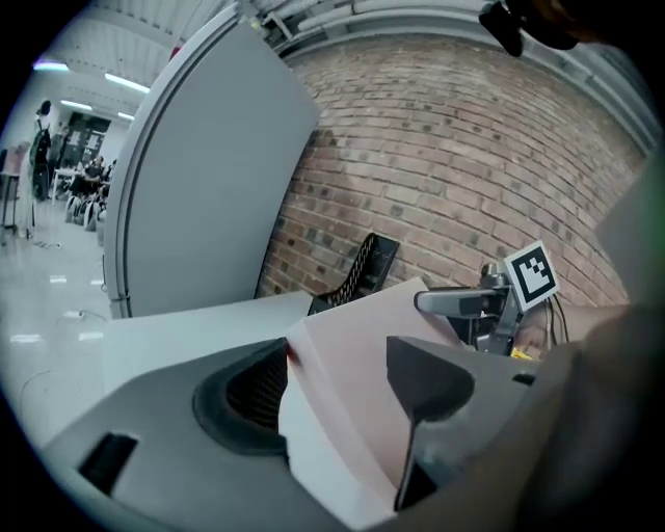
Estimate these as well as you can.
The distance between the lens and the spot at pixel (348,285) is 44.9 cm.
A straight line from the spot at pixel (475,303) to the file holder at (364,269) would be 38.9 cm long.
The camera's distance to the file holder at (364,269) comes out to 51.9 cm.
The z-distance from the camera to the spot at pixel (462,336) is 18.2 cm.
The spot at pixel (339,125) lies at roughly 56.4 cm from the camera.
